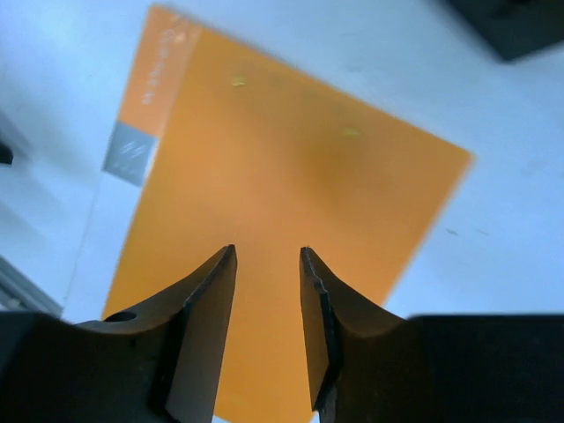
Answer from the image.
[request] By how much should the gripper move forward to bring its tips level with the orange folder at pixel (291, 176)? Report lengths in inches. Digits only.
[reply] 4.4
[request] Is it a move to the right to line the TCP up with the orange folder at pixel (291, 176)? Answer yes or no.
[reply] yes
